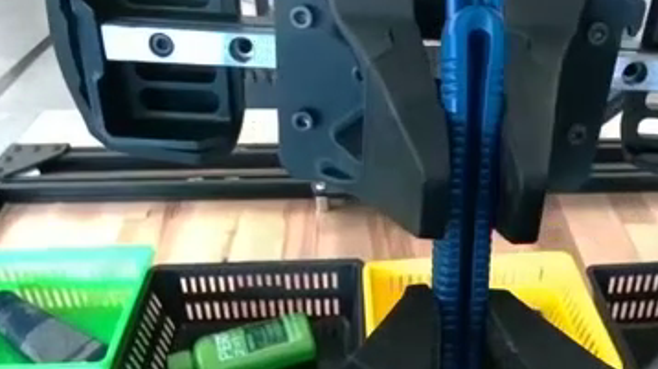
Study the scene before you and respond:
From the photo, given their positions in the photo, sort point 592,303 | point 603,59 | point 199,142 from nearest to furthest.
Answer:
1. point 603,59
2. point 199,142
3. point 592,303

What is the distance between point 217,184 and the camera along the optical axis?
59.9 centimetres

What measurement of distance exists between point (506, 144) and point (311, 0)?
0.216 ft

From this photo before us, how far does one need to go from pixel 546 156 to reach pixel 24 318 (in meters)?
0.45

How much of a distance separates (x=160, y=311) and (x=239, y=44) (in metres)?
0.32

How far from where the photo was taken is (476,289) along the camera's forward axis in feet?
0.31

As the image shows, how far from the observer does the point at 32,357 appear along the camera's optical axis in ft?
1.41

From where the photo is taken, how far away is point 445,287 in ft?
0.31

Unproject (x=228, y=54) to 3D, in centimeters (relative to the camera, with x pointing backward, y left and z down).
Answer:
(-15.8, 2.5, -3.3)

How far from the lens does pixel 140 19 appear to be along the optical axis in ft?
0.54

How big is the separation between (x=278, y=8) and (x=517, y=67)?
0.06 meters

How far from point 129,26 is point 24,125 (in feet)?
8.91

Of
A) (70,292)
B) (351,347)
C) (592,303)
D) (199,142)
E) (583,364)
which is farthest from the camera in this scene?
(70,292)

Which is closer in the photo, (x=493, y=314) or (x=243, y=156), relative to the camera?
(x=493, y=314)

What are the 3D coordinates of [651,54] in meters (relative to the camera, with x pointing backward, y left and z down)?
(-0.151, -0.086, -0.035)

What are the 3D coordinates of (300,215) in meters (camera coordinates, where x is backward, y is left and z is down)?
(-0.573, 0.025, 0.030)

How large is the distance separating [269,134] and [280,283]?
10.79 inches

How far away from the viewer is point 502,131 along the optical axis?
0.305 ft

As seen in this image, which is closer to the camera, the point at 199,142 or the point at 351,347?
the point at 199,142

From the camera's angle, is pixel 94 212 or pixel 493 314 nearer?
pixel 493 314

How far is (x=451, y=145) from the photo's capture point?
0.301 ft

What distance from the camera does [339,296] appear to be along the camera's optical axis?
446 millimetres

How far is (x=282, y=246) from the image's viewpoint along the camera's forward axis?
0.54m
